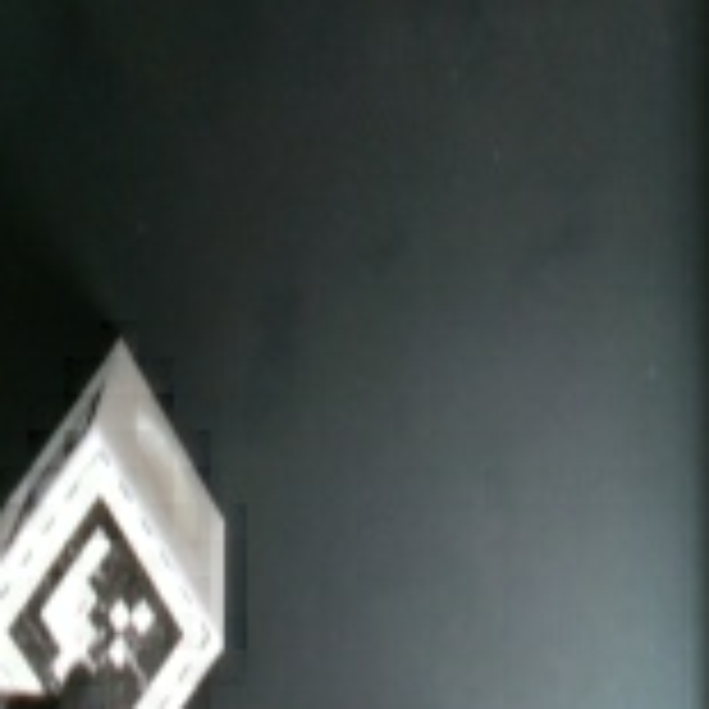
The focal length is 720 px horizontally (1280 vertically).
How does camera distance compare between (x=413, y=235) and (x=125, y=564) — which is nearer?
(x=125, y=564)

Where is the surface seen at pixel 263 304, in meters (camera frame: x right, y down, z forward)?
(-0.019, -0.006, 0.148)

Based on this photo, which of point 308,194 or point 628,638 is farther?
point 628,638

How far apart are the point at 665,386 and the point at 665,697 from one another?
46mm

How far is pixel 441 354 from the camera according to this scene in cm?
15.5

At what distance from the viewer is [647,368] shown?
0.164 meters

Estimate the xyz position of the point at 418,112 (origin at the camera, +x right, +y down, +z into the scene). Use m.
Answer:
(0.013, -0.028, 0.147)

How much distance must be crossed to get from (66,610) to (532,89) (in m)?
0.105

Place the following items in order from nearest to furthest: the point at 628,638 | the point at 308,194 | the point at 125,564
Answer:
the point at 125,564
the point at 308,194
the point at 628,638

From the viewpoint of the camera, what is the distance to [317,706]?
0.163m

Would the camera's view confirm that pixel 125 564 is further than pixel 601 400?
No

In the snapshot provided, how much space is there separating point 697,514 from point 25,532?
146 mm

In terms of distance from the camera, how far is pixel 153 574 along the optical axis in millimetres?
121

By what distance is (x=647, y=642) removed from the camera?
6.91 inches

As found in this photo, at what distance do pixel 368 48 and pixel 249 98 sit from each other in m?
0.024

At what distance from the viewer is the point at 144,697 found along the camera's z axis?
0.124 meters

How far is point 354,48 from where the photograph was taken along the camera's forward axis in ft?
0.469

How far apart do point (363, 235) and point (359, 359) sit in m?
0.015

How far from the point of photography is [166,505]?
5.05 inches

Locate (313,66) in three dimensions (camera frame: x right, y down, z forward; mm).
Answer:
(-8, -32, 142)

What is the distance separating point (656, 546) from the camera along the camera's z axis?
172 mm

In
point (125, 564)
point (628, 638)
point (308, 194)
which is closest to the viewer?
point (125, 564)

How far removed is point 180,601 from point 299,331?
0.137ft
